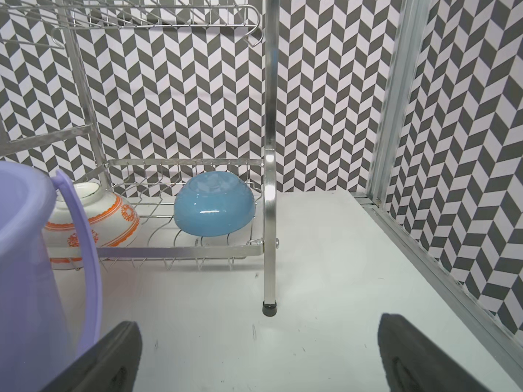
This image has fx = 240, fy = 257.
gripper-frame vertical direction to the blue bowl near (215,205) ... down
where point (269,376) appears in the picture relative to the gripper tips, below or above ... below
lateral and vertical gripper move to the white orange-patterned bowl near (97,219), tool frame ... left: 16.1 cm; down: 6.0 cm
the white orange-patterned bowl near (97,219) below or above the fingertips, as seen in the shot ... above
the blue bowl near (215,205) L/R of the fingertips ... left
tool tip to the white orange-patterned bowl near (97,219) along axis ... 15.9 cm
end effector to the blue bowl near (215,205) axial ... 19.7 cm
